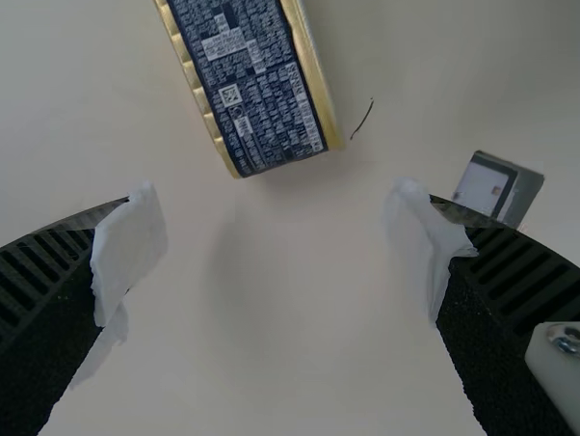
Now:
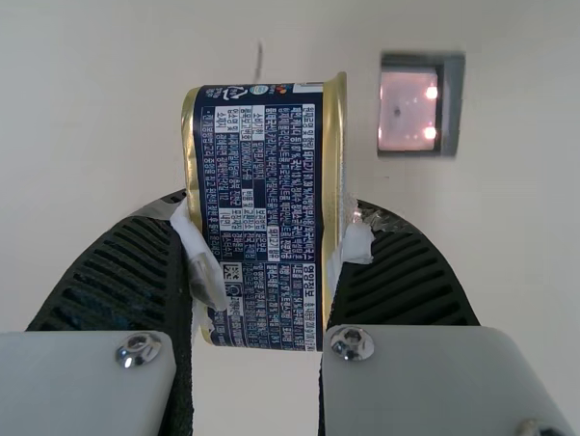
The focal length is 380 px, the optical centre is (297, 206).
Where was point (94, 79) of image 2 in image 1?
hidden
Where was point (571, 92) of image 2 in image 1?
out of view
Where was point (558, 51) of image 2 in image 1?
out of view
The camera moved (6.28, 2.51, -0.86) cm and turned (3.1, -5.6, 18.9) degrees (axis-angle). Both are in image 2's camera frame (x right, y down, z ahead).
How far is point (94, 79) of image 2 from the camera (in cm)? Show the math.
In image 1: hidden, so can't triangulate
Estimated depth ≈ 20.7 cm
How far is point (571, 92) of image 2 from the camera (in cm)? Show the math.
In image 1: out of view, so can't triangulate
Estimated depth ≈ 23.8 cm
